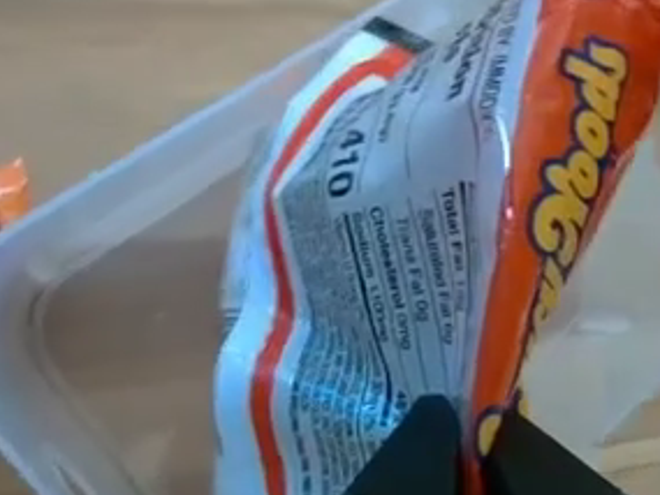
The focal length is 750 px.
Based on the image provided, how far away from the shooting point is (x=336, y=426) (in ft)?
0.37

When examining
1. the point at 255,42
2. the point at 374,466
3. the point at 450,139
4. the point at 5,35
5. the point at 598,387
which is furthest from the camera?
the point at 598,387

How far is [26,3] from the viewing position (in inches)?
8.85

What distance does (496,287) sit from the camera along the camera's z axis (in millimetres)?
88

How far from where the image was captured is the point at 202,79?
239 millimetres

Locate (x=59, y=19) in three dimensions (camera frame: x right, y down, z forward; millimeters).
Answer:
(-77, -65, 227)

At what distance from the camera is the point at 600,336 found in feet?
0.93

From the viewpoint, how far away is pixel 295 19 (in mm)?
251

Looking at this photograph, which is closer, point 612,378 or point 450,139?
point 450,139

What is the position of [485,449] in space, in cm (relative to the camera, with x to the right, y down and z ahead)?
(1.8, 2.4, 8.5)

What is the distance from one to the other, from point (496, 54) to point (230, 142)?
15.1 centimetres

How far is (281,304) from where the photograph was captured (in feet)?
0.42

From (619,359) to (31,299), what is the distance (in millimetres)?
211

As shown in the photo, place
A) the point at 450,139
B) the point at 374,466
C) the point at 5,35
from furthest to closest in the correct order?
the point at 5,35 > the point at 450,139 > the point at 374,466

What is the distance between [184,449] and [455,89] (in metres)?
0.16

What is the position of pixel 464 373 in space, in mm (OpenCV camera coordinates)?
(17, 16, 92)

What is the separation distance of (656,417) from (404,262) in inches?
9.09

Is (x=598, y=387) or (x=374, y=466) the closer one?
(x=374, y=466)

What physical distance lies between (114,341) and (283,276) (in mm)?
114

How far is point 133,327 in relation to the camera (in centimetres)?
22.7

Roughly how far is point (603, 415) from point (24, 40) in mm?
236

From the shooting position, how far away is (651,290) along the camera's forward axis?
0.964 feet

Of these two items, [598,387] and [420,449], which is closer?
[420,449]
